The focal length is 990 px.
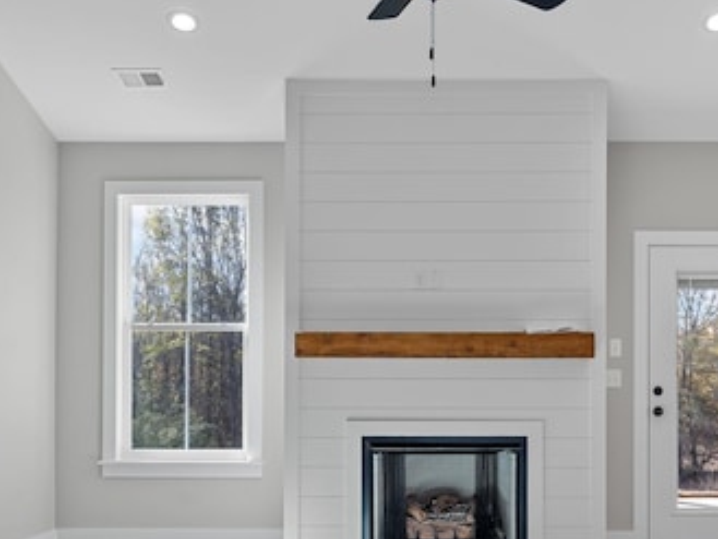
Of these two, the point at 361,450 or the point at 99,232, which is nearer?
the point at 361,450

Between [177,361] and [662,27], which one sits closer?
[662,27]

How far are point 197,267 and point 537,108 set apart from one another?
96.5 inches

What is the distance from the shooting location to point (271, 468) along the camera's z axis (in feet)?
20.8

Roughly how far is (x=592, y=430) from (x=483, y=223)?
134 centimetres

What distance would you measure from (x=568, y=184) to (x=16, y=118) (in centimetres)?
326

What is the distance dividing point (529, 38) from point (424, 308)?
160cm

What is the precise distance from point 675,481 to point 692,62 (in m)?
2.58

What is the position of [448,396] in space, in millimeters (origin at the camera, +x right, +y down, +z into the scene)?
(514, 726, 5597)

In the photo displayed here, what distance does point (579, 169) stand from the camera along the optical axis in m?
5.66

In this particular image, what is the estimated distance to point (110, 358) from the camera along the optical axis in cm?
650

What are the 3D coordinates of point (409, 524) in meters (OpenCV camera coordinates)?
(0.29, 1.50, 5.67)

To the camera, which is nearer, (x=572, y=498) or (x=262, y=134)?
(x=572, y=498)

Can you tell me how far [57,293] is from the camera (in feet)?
21.6

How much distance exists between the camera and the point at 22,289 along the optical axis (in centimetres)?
607

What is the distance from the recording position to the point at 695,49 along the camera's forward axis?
546 cm

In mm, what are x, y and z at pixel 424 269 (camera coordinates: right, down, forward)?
(381, 4, 5705)

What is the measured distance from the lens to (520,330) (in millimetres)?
5609

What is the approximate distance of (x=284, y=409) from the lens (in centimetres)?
580

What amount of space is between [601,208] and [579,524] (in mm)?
1810

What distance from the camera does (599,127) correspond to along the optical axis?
18.6 ft
